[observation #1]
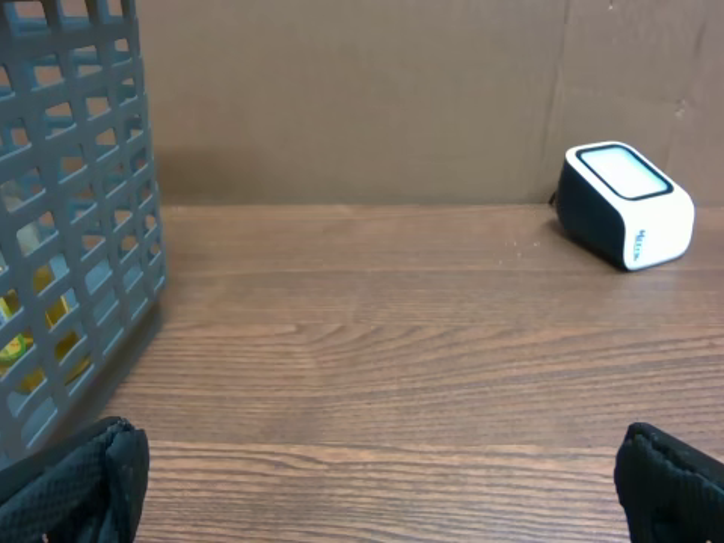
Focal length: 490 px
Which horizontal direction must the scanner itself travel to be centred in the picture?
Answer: left
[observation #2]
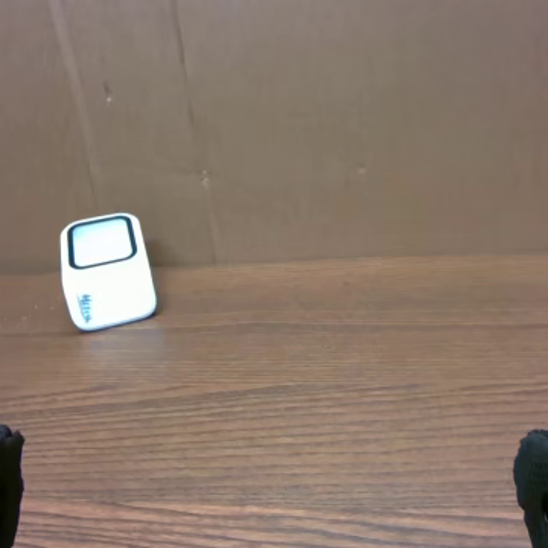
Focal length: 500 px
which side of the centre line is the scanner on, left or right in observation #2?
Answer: left
